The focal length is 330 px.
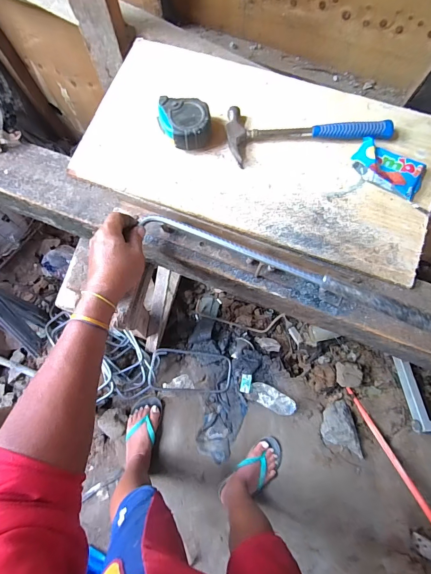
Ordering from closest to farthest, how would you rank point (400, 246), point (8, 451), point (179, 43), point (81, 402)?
point (8, 451), point (81, 402), point (400, 246), point (179, 43)

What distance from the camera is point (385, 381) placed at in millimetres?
1246

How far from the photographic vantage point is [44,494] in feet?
0.919

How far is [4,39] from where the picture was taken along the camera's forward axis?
106.7 cm

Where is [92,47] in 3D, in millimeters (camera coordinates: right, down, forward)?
(-253, -494, 689)

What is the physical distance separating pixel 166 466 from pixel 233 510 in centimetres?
30.5

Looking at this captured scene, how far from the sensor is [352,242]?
51.6cm

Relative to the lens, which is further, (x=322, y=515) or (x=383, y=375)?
(x=383, y=375)

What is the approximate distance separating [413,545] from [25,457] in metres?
1.291

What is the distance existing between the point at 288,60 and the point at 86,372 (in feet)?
2.522

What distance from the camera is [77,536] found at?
11.21 inches

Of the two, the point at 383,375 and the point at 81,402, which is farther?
the point at 383,375

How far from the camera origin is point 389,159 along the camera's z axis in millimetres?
536

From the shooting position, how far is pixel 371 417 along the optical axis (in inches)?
47.91

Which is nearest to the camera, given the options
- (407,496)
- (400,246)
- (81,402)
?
(81,402)

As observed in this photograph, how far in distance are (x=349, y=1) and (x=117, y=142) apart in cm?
50.1

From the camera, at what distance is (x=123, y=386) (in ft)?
3.934

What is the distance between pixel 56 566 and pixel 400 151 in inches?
26.74

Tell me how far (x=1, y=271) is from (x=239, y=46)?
1048mm

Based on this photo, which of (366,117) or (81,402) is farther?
(366,117)

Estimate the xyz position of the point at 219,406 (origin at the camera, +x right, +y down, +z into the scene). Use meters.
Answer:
(0.015, 0.444, 1.236)

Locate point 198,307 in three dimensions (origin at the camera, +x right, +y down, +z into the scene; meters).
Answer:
(-0.071, 0.084, 1.402)

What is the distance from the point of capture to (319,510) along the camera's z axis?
1.121 meters
